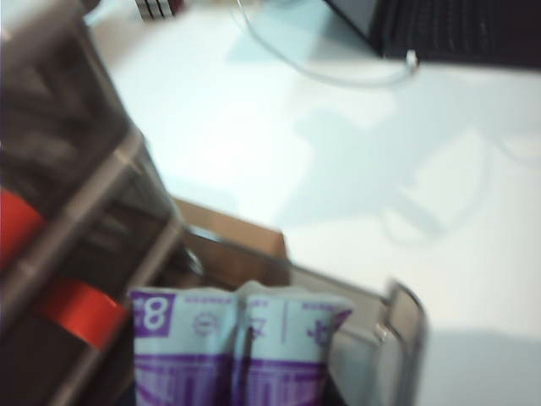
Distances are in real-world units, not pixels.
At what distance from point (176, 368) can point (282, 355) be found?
0.020m

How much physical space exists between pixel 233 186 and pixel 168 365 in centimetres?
32.1

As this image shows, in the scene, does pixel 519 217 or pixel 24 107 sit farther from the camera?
pixel 519 217

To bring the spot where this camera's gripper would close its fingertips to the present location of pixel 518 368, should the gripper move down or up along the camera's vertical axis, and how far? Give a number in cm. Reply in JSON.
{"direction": "down", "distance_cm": 7.4}

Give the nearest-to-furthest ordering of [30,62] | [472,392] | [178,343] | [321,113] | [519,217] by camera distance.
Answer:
[178,343] → [30,62] → [472,392] → [519,217] → [321,113]

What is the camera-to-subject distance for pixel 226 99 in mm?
480

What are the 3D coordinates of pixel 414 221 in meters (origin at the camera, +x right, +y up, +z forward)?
(0.122, -0.015, 0.343)

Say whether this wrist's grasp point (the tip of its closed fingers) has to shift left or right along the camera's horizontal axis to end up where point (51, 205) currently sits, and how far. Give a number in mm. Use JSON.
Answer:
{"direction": "left", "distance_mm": 65}

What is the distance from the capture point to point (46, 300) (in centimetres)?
13.5

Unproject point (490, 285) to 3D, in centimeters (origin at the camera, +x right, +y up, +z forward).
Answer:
(16.5, -6.3, 30.0)

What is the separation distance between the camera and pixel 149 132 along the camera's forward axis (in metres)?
0.453

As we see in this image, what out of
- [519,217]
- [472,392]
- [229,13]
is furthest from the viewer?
[229,13]

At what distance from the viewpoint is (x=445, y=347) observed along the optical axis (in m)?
0.274

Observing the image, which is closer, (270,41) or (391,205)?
(391,205)

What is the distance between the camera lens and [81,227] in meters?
0.133

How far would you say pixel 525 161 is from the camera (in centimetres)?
37.5

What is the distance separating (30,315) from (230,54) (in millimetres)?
482

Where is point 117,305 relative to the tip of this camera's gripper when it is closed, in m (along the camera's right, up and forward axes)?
(-0.049, 0.001, 0.046)

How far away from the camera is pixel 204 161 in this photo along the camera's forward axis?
0.414 meters

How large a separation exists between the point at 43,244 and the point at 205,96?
1.295ft

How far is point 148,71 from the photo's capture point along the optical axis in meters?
0.535

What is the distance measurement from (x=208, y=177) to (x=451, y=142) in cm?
25.5

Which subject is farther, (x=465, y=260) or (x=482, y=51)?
(x=482, y=51)

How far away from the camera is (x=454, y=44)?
0.482m

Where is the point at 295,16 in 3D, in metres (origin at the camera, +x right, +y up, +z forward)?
(0.028, 0.291, 0.599)

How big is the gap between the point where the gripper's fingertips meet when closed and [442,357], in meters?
0.226

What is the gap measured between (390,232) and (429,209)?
45 millimetres
